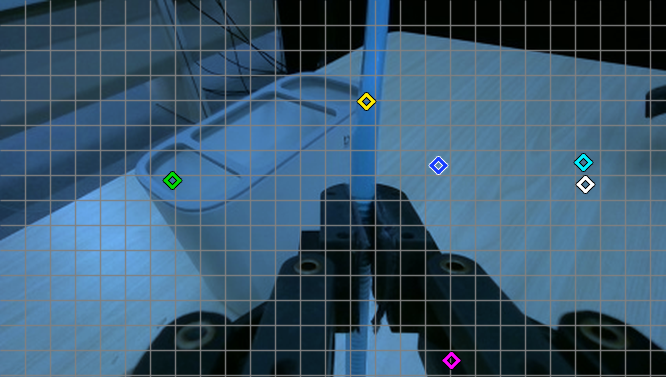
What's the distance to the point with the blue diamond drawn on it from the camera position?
34.7 centimetres

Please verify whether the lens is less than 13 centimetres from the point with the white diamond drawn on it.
nope

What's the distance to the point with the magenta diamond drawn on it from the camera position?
6.4 centimetres

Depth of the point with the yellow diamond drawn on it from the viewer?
9.1 centimetres

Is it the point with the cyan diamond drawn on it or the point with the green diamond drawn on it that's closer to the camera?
the point with the green diamond drawn on it

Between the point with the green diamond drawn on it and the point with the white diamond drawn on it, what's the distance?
34.4 centimetres

